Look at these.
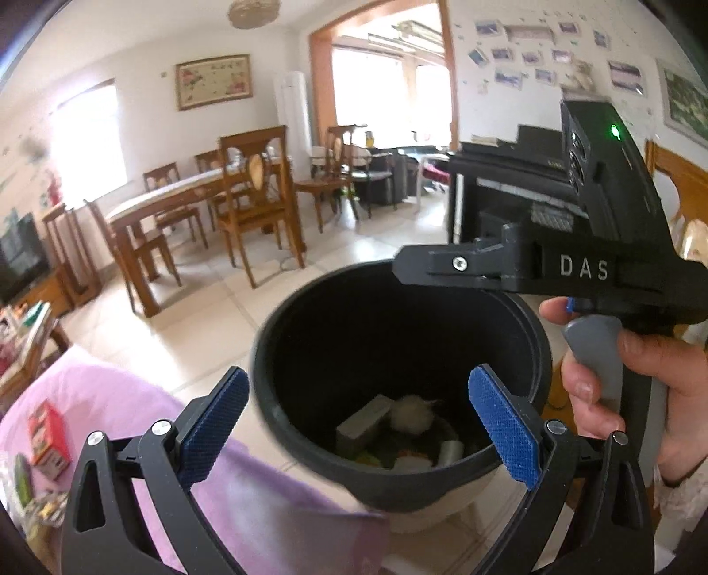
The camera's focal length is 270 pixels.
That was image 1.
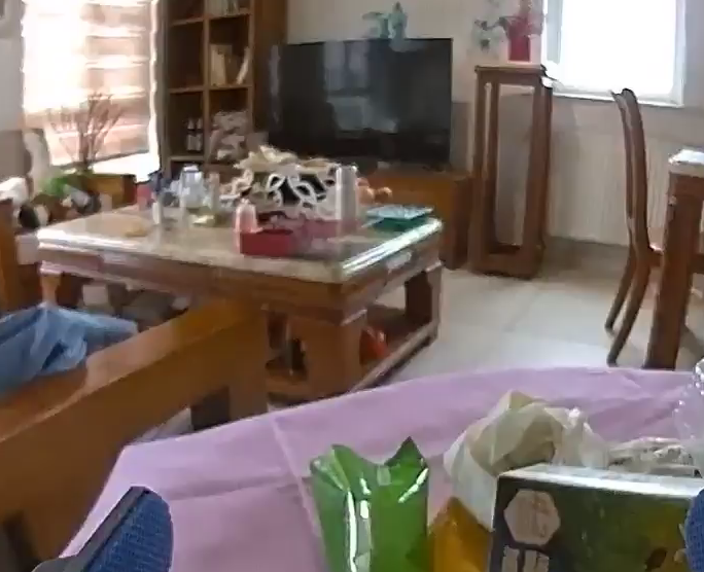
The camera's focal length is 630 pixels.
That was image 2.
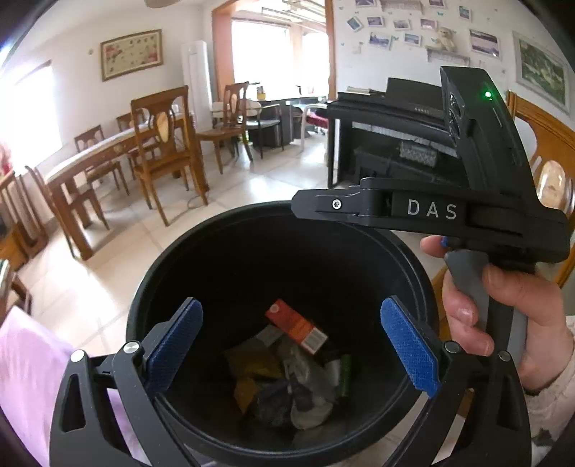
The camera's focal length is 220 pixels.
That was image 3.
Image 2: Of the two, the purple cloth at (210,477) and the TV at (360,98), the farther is the TV.
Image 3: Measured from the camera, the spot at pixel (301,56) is 325.6 cm away.
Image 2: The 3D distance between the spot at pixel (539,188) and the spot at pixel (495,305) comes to 76.5 cm.
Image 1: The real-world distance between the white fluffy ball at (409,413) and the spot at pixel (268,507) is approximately 28.2 cm.
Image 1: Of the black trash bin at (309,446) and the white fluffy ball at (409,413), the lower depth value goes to the black trash bin.
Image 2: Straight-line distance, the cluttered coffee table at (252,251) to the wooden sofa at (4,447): 126.3 cm.
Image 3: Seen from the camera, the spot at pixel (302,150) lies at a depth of 272.6 cm.
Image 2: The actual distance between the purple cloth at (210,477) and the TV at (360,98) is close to 350.7 cm.
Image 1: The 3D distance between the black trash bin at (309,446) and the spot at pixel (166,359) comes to 148.1 cm.
